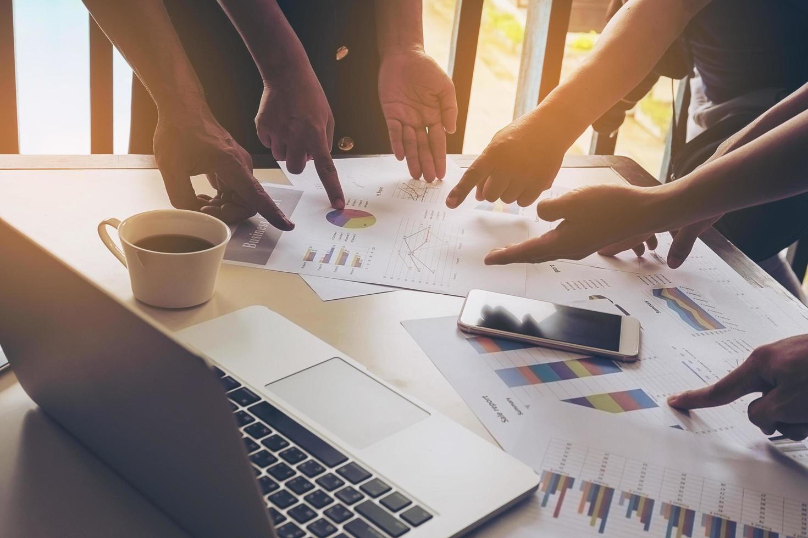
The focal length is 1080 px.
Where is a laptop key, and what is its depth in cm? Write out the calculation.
Location: (298, 434)
Edges: (254, 405), (343, 462)
Span in the image = √((343 − 254)² + (462 − 405)²) = 106 px
True span ≈ 6.6 cm
Depth = focal length × true span / span in the image = 1080 × 6.6 / 106 = 67.2 cm
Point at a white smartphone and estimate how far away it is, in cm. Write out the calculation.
Location: (551, 325)
Edges: (460, 310), (638, 341)
Span in the image = √((638 − 460)² + (341 − 310)²) = 181 px
True span ≈ 14.1 cm
Depth = focal length × true span / span in the image = 1080 × 14.1 / 181 = 84.1 cm
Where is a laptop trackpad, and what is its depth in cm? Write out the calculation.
Location: (347, 402)
Edges: (266, 386), (425, 418)
Span in the image = √((425 − 266)² + (418 − 386)²) = 162 px
True span ≈ 10.8 cm
Depth = focal length × true span / span in the image = 1080 × 10.8 / 162 = 72.0 cm
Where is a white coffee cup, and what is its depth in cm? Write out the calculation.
Location: (169, 267)
Edges: (99, 235), (217, 272)
Span in the image = √((217 − 99)² + (272 − 235)²) = 124 px
True span ≈ 9.4 cm
Depth = focal length × true span / span in the image = 1080 × 9.4 / 124 = 81.9 cm
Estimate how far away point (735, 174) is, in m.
0.820
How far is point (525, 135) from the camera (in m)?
1.052
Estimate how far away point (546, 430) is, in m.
0.730
